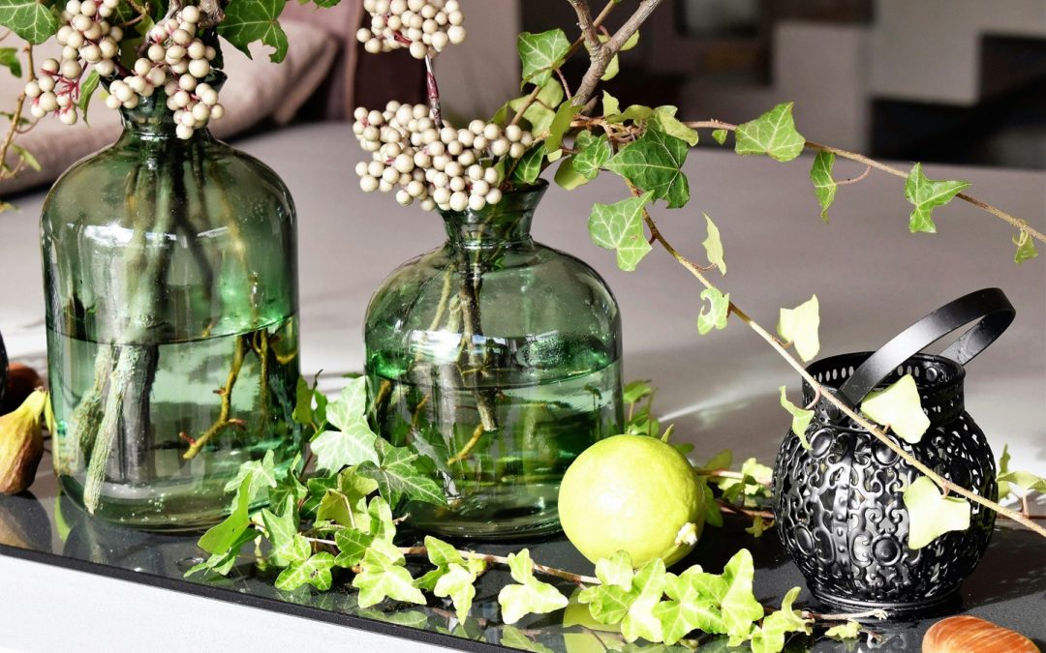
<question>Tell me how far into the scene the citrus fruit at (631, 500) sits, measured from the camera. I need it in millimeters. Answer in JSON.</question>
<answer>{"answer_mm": 864}</answer>
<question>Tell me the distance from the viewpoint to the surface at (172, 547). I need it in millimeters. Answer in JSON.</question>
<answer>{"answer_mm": 941}</answer>
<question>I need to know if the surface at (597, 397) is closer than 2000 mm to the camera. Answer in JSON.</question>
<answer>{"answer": true}</answer>
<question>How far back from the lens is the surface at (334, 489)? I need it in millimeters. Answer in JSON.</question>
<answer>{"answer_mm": 928}</answer>
